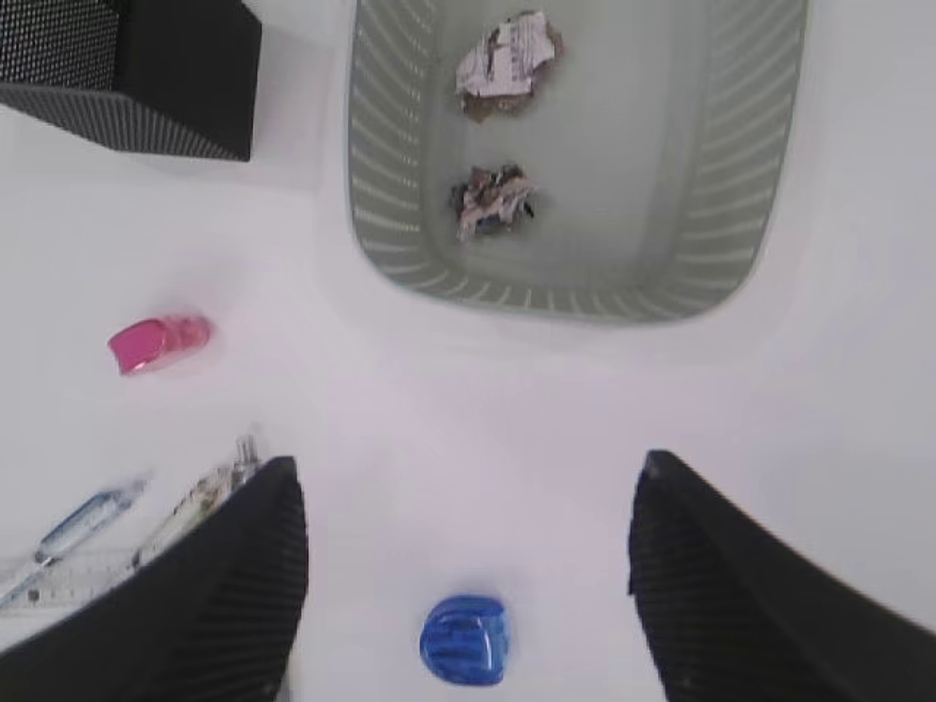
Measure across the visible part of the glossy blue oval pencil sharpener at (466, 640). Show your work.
True size ~ 4.0 cm
Edges: (420, 640), (508, 640)
Apparent size = 508 - 420 = 88 px
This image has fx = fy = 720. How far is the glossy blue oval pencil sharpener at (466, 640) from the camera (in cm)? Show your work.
Depth = focal length * true size / apparent size = 720 * 4.0 / 88 = 32.7 cm
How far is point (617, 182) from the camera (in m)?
0.34
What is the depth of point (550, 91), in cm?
34.3
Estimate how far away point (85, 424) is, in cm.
36.6
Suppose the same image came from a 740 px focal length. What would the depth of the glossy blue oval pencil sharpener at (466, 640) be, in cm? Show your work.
Depth = focal length * true size / apparent size = 740 * 4.0 / 88 = 33.6 cm
